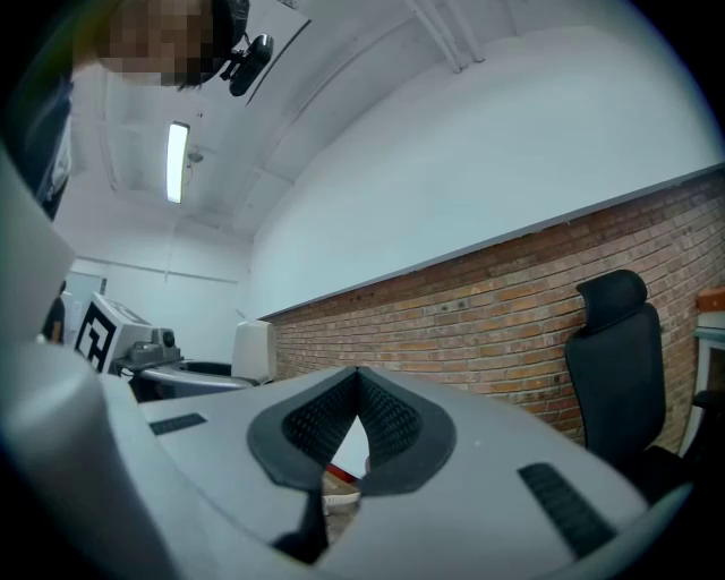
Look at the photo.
What's the front-to-back distance from point <460, 297> to point <256, 203>, relative to the camera? Tell me briefly.
=> 58.7 in.
What is the depth value of point <338, 354>? Tell me briefly.
=> Depth: 50.0 in.
Tell which is farther away: point <453, 307> or point <364, 266>. Tell me briefly.
=> It would be point <364, 266>.
How far off is point <380, 288> from whoever took this picture? Tell me briefly.
=> Somewhere near 43.0 in.
In this picture, how far from the camera is point <480, 364>? Tell me briefly.
=> Maybe 25.9 in.
Between point <380, 288> and point <338, 354>, how far is it? Tell me briefly.
=> approx 24.4 in
Q: distance between point <460, 297> and point <364, 266>? Tell me briefly.
=> Close to 21.9 in.
I want to know how far point <453, 307> is from point <480, 364>. Tell me briefly.
=> 11.8 in or so.
